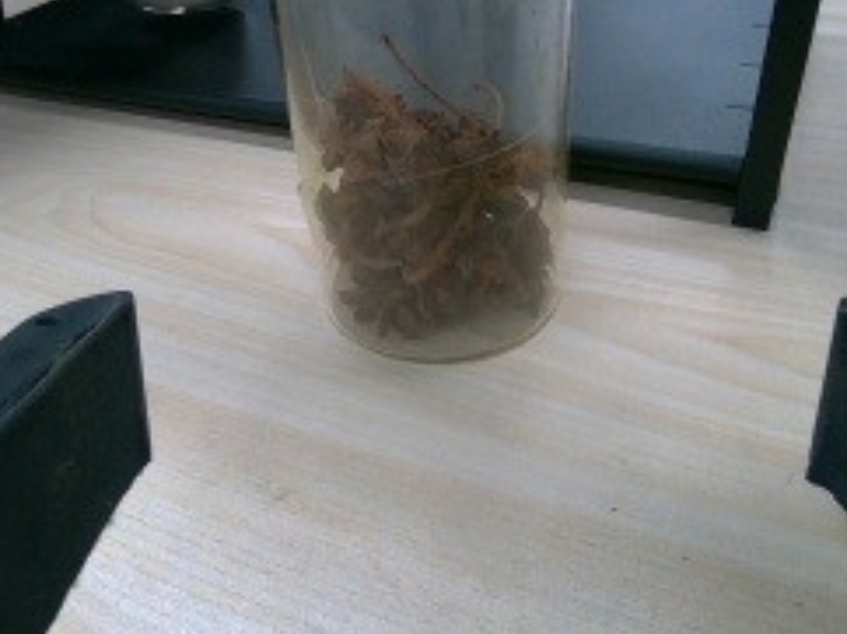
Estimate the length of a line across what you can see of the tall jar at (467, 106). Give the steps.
Actual span ~ 6.0 cm
Edge pixels: (292, 106), (565, 106)
Apparent span = 565 - 292 = 273 px
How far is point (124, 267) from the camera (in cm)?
23.2
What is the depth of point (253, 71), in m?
0.33
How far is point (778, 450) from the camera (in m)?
0.16
